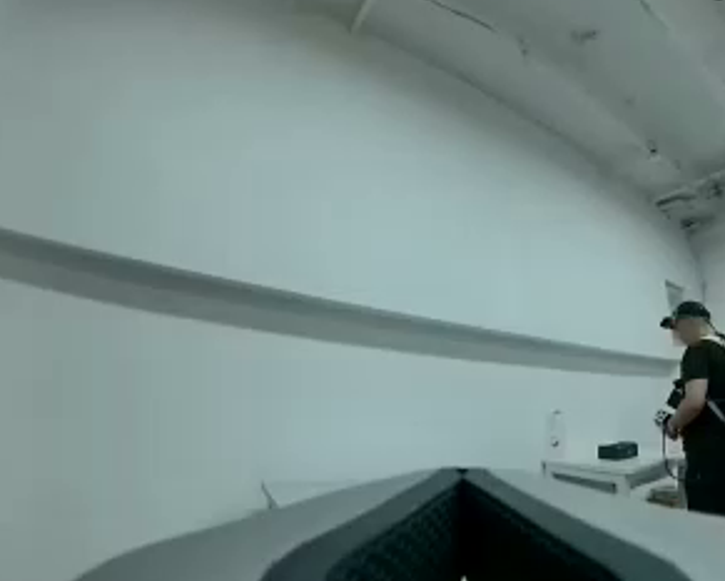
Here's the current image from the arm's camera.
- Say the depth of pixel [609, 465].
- 1.55 meters
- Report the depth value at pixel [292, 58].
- 1.69 meters
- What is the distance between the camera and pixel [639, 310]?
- 2.32 meters
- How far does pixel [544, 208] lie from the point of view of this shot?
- 2.12 meters
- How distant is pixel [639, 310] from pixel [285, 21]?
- 2.99 meters
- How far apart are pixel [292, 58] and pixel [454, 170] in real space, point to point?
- 1.00 meters
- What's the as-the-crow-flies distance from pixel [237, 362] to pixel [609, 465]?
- 1.82 meters
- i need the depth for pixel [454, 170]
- 1.91 meters
